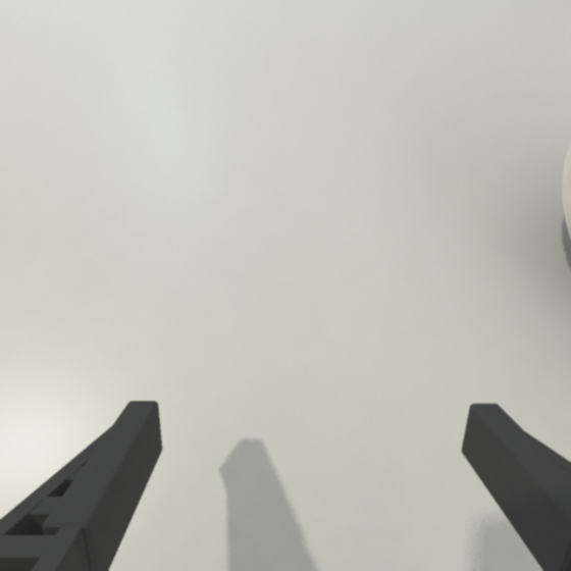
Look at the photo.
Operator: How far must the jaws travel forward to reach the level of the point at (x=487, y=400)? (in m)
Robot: The point at (x=487, y=400): 0.040 meters.
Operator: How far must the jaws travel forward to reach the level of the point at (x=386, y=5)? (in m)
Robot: The point at (x=386, y=5): 0.298 meters.
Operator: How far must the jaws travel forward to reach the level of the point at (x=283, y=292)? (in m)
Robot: The point at (x=283, y=292): 0.070 meters.
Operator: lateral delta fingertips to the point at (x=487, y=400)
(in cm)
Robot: Roughly 7.2 centimeters right.
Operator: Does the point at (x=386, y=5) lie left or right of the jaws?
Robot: Should be right.
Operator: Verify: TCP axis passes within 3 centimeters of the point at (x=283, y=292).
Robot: yes
